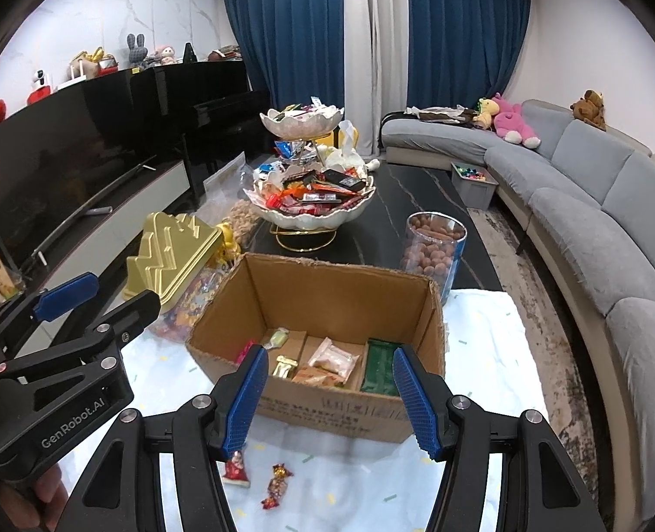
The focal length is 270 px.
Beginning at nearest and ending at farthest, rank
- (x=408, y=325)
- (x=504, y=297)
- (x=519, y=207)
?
(x=408, y=325), (x=504, y=297), (x=519, y=207)

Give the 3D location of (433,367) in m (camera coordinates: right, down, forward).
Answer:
(0.096, 0.092, 0.217)

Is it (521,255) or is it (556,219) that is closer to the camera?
(556,219)

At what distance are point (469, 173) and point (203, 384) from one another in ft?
6.099

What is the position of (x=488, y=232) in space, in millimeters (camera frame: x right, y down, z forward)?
(915, -198, 1317)

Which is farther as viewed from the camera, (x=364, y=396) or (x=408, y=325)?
(x=408, y=325)

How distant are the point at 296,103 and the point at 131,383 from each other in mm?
2569

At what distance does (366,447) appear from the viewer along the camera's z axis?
0.868 feet

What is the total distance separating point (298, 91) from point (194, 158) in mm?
1241

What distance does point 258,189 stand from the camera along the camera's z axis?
58.0 cm

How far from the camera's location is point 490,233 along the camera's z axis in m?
1.308

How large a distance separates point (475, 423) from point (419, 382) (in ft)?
0.091

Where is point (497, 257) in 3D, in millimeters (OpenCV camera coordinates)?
(857, -53, 1152)

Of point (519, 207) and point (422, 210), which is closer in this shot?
point (422, 210)

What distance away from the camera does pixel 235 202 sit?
0.576 m

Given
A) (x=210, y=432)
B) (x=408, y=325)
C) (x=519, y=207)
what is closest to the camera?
(x=210, y=432)

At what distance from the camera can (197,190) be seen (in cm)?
168.1

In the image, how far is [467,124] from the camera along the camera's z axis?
173.4cm

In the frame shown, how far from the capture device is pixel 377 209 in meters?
0.711

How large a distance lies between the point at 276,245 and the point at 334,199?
0.176 meters

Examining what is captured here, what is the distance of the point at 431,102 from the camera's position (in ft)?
6.724

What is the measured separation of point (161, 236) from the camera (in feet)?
1.174

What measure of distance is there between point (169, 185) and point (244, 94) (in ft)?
3.456
